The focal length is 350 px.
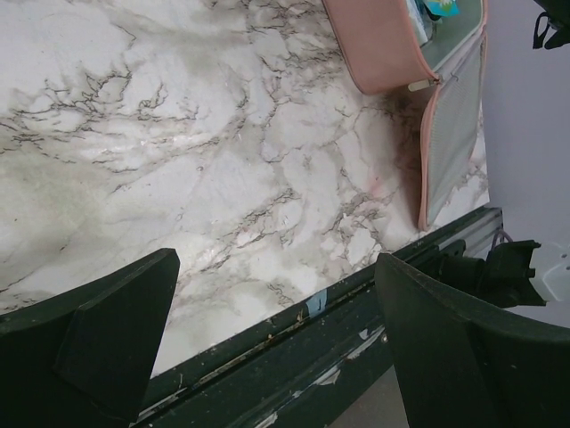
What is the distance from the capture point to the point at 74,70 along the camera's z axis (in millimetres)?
226

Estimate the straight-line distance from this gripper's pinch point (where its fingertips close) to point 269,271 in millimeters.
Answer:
191

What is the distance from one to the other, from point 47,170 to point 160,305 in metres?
0.148

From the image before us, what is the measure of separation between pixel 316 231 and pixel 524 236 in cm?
60.2

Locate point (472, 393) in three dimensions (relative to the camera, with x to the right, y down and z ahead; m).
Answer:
(0.038, 0.036, 0.071)

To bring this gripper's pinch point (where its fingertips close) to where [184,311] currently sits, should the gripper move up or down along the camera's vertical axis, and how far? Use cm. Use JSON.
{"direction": "down", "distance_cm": 5.6}

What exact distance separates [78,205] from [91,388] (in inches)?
6.95

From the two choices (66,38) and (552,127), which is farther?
(552,127)

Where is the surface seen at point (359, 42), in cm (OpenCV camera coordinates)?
(8.1, -19.8, 39.0)

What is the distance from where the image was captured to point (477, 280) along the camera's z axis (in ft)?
1.673

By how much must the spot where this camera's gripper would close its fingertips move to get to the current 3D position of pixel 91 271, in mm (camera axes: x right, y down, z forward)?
(-126, 17, 84)

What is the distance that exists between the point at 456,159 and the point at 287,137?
340mm

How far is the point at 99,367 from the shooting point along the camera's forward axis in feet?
0.289

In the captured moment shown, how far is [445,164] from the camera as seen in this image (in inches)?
19.69

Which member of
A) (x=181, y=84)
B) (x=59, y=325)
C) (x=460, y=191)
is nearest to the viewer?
(x=59, y=325)

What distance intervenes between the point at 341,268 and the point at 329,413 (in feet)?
0.535

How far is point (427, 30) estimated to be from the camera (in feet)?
1.635

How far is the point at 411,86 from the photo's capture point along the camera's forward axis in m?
0.406

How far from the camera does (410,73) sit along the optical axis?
385mm

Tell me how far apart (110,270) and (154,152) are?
0.298 feet

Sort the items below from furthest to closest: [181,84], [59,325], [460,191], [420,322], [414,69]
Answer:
[460,191] > [414,69] > [181,84] > [420,322] > [59,325]

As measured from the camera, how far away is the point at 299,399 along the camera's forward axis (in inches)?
14.20

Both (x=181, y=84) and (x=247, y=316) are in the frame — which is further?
(x=247, y=316)

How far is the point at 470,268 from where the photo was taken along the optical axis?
523 millimetres

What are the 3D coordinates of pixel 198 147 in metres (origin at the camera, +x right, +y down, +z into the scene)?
(-0.073, -0.058, 0.286)

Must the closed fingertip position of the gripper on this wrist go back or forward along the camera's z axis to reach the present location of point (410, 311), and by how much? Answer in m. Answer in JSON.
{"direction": "back", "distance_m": 0.043}

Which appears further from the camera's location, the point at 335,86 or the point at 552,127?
the point at 552,127
